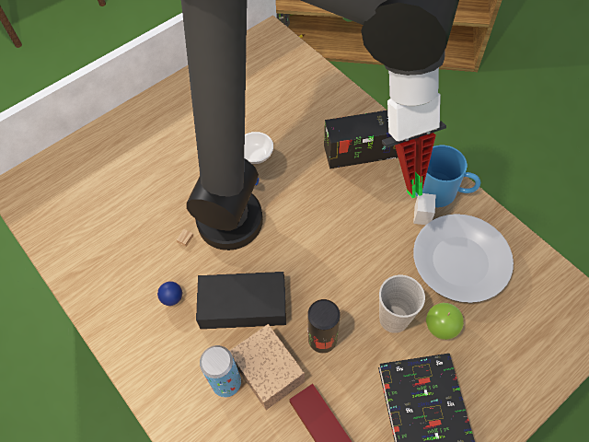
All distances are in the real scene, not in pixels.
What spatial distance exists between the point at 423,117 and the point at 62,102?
2.685 ft

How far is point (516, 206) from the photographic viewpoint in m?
1.91

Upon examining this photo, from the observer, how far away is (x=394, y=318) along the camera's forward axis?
0.99 m

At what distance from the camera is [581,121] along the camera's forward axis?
208.1 cm

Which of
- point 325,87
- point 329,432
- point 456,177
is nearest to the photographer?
point 329,432

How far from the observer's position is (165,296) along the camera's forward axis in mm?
1080

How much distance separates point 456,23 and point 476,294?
1263mm

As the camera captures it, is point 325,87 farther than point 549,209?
No

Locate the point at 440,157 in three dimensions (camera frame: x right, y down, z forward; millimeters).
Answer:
(299, -131, 1200)

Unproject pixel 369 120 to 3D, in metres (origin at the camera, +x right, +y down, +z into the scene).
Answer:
(0.155, -0.209, 1.211)

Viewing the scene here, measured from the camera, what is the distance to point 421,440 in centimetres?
96.0

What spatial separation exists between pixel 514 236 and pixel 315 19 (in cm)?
149.3

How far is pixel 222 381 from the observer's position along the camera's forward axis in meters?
0.94

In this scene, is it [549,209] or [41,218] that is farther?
[549,209]

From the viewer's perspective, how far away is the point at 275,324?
1.08 m

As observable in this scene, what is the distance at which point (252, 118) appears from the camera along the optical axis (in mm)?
1340

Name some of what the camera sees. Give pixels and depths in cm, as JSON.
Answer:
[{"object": "block", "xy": [424, 209], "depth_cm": 114.9}, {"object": "box", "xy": [241, 300], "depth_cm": 106.4}]

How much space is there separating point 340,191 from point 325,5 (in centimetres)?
59.6
